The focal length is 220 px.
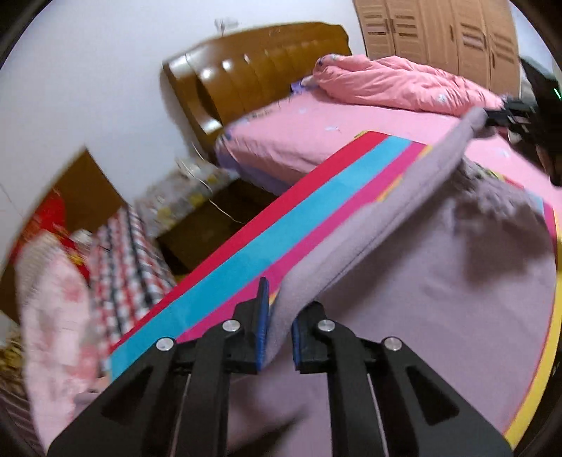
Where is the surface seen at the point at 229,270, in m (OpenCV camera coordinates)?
(-0.076, 0.061, 0.326)

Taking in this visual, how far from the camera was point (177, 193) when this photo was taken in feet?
3.166

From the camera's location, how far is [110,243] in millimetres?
823

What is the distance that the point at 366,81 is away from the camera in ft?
2.732

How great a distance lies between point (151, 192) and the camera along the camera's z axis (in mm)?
1066

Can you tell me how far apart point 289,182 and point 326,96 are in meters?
0.712

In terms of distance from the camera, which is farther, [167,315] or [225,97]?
[225,97]

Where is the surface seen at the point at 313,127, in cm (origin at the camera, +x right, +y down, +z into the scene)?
(14.4, -42.9, 82.5)

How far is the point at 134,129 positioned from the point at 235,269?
1129 millimetres

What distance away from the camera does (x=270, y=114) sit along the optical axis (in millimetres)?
1054

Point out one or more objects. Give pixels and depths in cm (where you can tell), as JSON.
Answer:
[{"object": "pink bed", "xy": [316, 130], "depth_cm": 79.3}, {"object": "pants", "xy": [439, 281]}]

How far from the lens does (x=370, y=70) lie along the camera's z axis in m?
0.804

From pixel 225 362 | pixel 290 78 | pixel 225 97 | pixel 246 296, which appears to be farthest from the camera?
pixel 290 78

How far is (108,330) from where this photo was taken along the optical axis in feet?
1.607

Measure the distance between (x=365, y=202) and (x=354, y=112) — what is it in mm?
736

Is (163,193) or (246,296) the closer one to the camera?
(246,296)

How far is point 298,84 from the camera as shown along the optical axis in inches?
50.95

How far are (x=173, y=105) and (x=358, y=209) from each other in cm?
122.0
